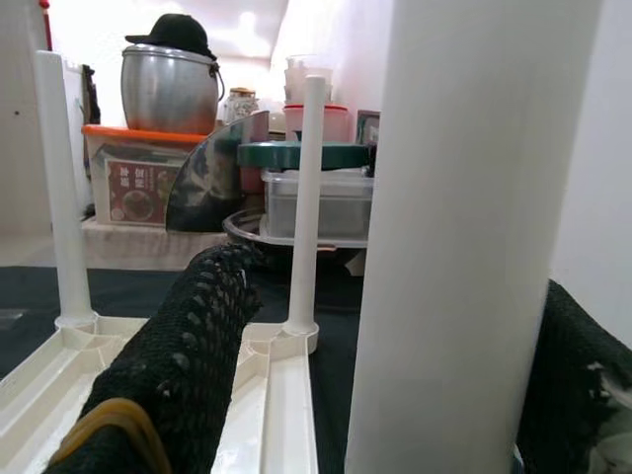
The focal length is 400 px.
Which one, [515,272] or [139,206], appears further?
[139,206]

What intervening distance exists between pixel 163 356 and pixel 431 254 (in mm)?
45

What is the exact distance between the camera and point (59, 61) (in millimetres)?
449

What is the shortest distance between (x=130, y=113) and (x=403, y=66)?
1210 millimetres

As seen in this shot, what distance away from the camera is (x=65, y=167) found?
487 millimetres

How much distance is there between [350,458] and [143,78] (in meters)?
1.188

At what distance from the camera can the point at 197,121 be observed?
1.144 m

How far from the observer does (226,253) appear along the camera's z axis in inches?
3.50

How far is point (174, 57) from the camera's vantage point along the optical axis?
1061mm

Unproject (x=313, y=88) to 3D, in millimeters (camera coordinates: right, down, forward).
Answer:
(-3, -163, 446)

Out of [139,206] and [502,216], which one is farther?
[139,206]

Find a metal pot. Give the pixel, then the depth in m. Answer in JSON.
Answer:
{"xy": [169, 83], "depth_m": 1.076}

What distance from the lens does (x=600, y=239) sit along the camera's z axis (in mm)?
370

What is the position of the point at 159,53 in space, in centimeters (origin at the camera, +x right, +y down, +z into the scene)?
(-41.6, -47.6, 104.9)

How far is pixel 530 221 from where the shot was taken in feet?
0.205

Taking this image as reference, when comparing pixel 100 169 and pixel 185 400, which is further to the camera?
pixel 100 169

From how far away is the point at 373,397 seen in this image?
3.00 inches

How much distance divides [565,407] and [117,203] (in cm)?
122.0
